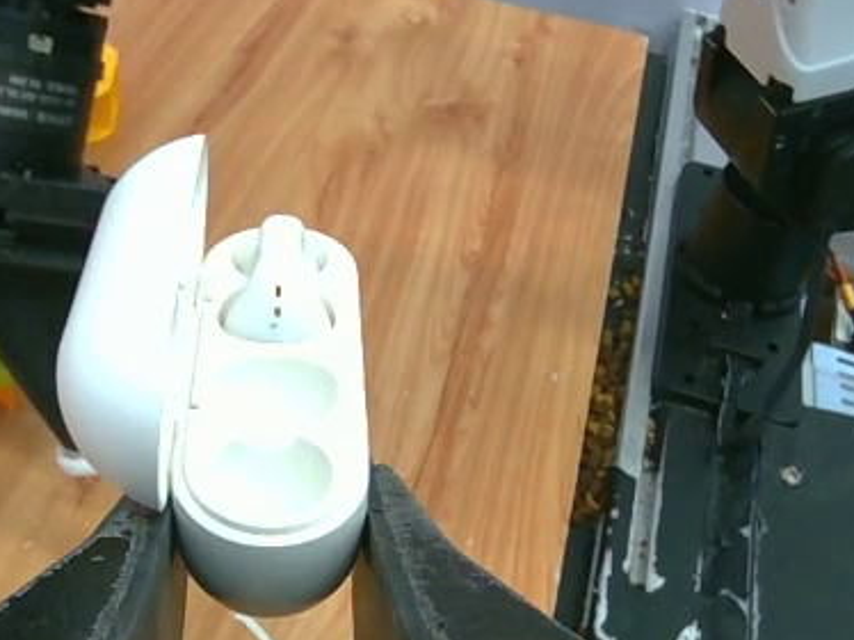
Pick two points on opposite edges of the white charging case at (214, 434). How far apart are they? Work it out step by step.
True span ≈ 6.2 cm
Endpoints: (196, 137), (225, 603)
Span in the image = √((225 − 196)² + (603 − 137)²) = 467 px
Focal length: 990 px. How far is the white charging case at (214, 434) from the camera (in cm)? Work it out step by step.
Distance from the camera = focal length × true span / span in the image = 990 × 6.2 / 467 = 13.1 cm
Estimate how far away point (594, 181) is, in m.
0.600
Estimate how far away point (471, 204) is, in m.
0.574
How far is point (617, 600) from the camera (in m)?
0.409
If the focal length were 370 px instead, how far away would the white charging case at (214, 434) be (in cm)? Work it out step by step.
Distance from the camera = focal length × true span / span in the image = 370 × 6.2 / 467 = 4.9 cm
